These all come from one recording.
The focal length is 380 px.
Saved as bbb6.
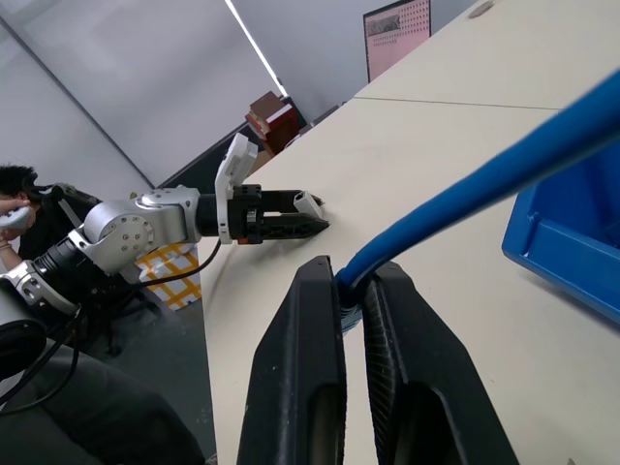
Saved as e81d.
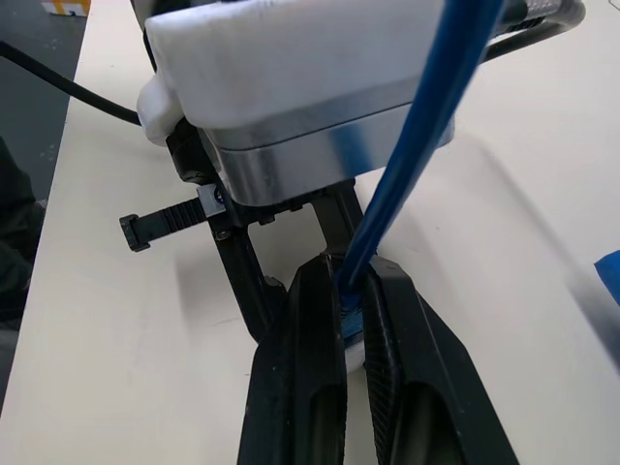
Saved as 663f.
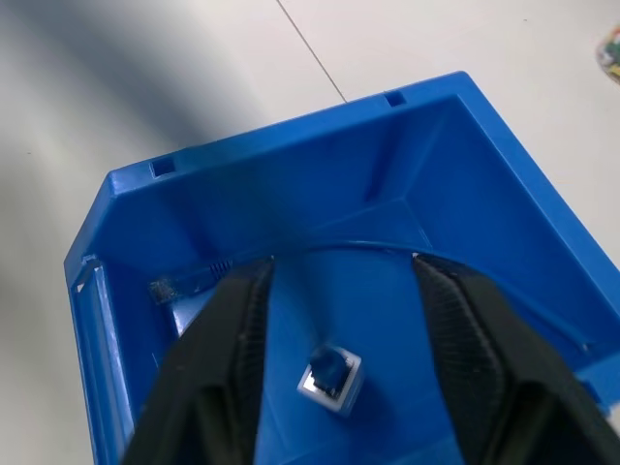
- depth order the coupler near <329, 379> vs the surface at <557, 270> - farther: The coupler near <329, 379>.
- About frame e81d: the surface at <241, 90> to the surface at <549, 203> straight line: 18.4cm.
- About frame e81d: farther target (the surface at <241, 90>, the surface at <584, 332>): The surface at <584, 332>.
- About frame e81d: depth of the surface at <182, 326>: 16.0cm.
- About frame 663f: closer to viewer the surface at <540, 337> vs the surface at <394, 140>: The surface at <540, 337>.
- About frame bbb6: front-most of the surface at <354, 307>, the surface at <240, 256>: The surface at <354, 307>.
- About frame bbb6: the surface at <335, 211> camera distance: 41.7cm.
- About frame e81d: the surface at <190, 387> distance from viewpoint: 14.8cm.
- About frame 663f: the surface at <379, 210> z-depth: 24.0cm.
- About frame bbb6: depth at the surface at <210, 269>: 47.9cm.
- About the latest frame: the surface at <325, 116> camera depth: 15.6cm.
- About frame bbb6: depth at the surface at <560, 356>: 18.7cm.
